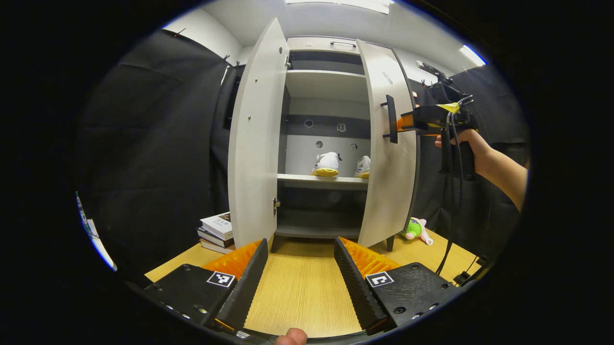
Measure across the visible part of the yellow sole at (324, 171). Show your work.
Real span ~ 7.5 cm
Endpoints: (313, 171), (338, 173)
Span in the image = sqrt((338 - 313)**2 + (173 - 171)**2) = 25 px
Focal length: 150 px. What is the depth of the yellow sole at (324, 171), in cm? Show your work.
Distance from the camera = focal length * real span / span in the image = 150 * 7.5 / 25 = 45.0 cm
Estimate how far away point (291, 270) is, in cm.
39.2
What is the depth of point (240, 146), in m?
0.247
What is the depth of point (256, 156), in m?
0.327
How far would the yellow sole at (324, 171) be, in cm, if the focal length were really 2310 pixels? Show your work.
Distance from the camera = focal length * real span / span in the image = 2310 * 7.5 / 25 = 693.0 cm
